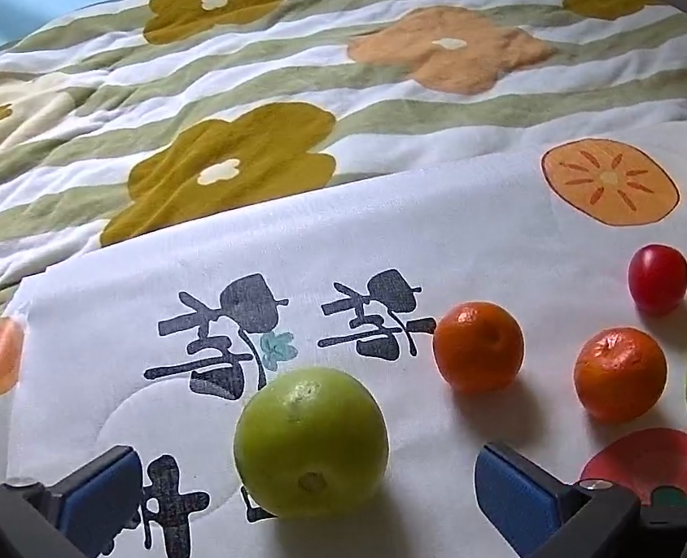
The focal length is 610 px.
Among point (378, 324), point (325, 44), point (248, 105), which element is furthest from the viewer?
point (325, 44)

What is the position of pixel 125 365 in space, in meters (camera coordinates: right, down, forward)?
(-0.100, 0.039, 0.265)

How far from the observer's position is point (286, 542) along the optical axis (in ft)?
0.67

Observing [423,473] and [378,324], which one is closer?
[423,473]

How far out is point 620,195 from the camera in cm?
32.1

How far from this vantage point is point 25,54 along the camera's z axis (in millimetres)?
970

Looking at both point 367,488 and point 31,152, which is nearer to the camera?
point 367,488

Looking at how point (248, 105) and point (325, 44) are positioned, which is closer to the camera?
point (248, 105)

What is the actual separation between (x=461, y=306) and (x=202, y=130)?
22.43 inches

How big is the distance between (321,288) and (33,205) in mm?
550

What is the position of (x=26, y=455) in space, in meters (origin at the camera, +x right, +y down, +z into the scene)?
(-0.138, 0.076, 0.231)

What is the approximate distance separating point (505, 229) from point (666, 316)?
0.09m

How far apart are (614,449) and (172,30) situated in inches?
39.48

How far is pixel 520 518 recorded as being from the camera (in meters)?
0.12

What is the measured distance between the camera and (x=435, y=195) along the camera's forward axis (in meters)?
0.33

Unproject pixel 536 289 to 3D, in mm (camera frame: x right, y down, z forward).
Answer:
(92, 4, 278)

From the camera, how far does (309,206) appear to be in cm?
33.4

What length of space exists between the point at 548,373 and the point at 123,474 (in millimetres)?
182

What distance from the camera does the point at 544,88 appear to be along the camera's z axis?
2.473 feet

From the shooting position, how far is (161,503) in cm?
21.7

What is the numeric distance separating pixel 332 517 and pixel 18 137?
808 millimetres

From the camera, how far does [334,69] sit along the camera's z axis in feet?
2.63

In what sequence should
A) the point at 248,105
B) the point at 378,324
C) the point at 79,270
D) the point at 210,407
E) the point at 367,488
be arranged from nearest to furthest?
1. the point at 367,488
2. the point at 210,407
3. the point at 378,324
4. the point at 79,270
5. the point at 248,105
